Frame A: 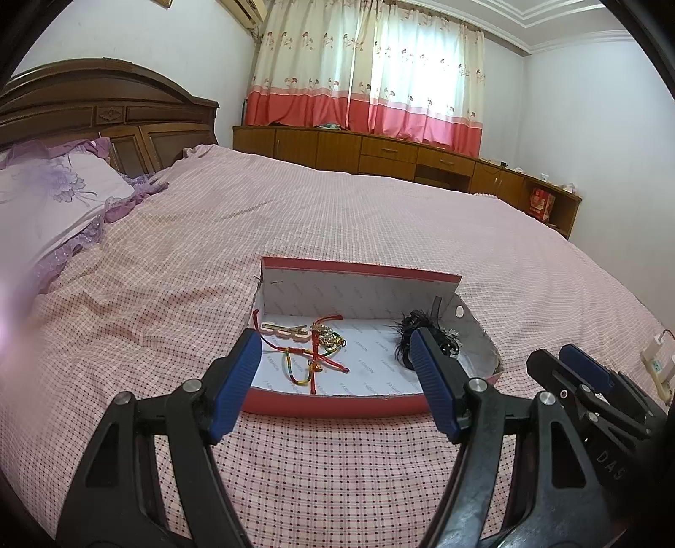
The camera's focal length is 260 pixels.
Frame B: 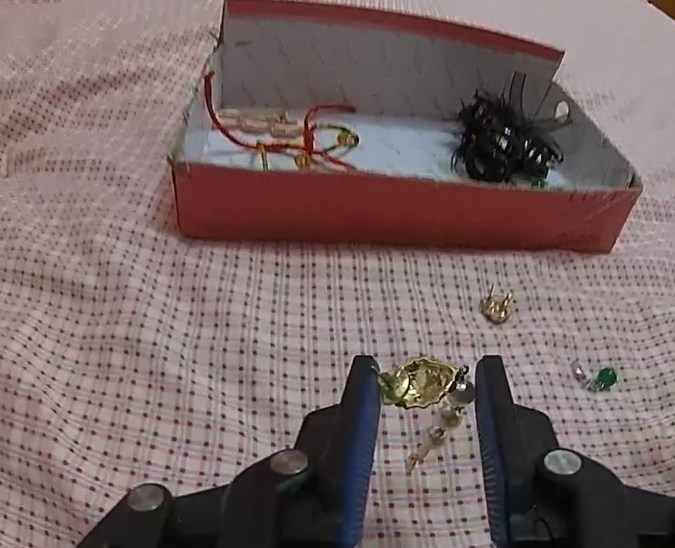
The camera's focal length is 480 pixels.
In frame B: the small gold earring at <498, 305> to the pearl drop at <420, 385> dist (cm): 12.3
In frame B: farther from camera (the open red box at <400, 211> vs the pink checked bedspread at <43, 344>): open red box
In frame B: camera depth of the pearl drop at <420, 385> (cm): 11.7
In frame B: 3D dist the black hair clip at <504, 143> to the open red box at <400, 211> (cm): 11.5
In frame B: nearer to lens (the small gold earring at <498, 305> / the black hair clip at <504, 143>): small gold earring
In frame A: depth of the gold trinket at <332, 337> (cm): 31.1
